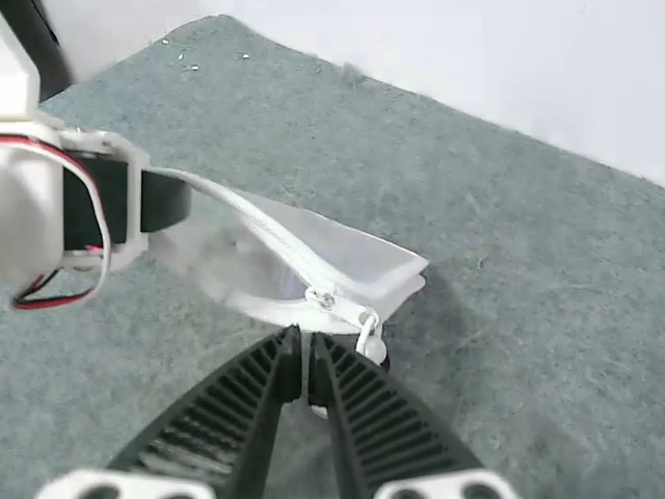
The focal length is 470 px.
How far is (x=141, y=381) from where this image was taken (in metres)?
0.338

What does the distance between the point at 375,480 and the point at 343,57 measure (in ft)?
1.868

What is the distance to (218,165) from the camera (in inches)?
18.83

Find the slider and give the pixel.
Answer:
(327,299)

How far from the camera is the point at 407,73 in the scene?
1.765ft

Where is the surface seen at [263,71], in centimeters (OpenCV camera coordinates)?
(-9.8, -22.4, 58.7)

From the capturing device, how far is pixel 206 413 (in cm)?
9.2

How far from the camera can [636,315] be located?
0.346 meters

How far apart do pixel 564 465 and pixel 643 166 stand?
309mm

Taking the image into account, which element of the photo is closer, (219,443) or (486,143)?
(219,443)

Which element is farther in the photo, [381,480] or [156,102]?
[156,102]

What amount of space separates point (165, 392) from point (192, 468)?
27.7 cm

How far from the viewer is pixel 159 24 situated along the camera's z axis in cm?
76.7

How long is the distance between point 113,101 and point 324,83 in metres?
0.251

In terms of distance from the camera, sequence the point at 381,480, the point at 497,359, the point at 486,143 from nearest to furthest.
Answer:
1. the point at 381,480
2. the point at 497,359
3. the point at 486,143

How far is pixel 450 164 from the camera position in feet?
1.501

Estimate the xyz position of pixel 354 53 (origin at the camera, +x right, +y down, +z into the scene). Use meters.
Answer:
(0.016, -0.235, 0.561)

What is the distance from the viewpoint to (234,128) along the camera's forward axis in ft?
1.692
